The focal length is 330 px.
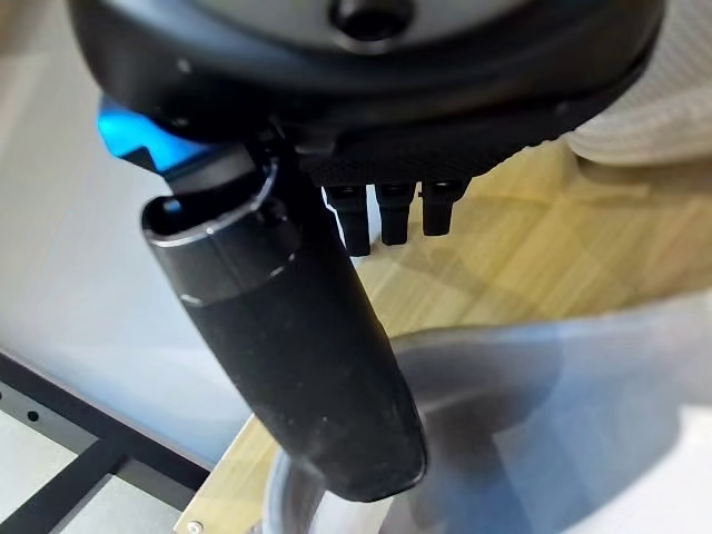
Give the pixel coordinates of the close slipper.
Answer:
(651,111)

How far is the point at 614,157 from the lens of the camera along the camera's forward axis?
0.484 feet

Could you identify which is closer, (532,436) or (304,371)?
(304,371)

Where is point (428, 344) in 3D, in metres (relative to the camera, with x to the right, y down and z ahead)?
(0.031, 0.029, 0.141)

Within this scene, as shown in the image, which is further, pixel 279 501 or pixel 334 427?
pixel 279 501

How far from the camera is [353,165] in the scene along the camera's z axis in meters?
0.07

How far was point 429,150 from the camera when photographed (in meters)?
0.06

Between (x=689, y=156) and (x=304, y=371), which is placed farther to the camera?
(x=689, y=156)

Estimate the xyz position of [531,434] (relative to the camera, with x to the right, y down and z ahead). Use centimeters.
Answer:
(7.0, 6.3, 13.3)

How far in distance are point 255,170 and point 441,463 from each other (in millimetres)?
143

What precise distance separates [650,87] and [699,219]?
0.175ft

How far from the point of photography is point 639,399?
117 millimetres

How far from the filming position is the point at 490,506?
0.13m

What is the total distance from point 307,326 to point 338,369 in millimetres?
13

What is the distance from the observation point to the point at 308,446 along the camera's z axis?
78 mm

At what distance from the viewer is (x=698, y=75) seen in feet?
0.32

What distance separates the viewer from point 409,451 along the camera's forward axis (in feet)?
0.29

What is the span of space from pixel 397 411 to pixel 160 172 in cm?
7.0
